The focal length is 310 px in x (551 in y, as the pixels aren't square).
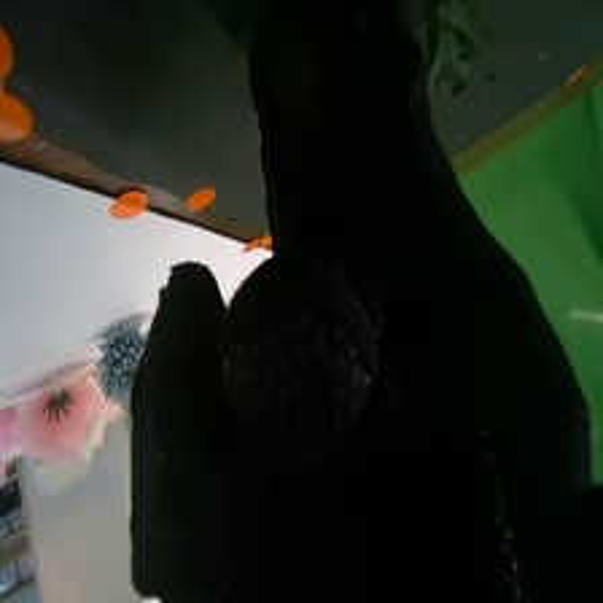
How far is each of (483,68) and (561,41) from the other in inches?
2.87

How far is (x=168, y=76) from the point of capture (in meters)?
0.081

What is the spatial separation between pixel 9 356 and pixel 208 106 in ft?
0.512

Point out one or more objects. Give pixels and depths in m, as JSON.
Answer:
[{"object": "blue flower", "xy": [122, 362], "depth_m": 0.204}, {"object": "pink flower", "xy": [60, 415], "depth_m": 0.223}]

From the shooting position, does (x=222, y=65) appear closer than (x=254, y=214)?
Yes

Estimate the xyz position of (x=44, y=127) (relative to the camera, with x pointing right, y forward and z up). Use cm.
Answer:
(-6.6, 7.6, 2.4)

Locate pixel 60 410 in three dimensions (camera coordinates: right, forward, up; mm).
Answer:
(-182, 224, -46)

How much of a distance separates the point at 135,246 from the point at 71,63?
78 mm

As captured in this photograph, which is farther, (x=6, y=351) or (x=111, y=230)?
(x=6, y=351)

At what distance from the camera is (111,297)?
168 millimetres

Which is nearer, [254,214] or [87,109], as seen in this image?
[87,109]

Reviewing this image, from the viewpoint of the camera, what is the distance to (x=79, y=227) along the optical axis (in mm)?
110

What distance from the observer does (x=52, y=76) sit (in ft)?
0.222

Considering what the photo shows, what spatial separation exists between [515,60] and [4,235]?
25.5cm

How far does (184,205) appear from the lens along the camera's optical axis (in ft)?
0.438

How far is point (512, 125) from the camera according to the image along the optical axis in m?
0.320

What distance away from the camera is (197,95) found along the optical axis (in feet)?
0.298

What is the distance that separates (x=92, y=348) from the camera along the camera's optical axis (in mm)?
221
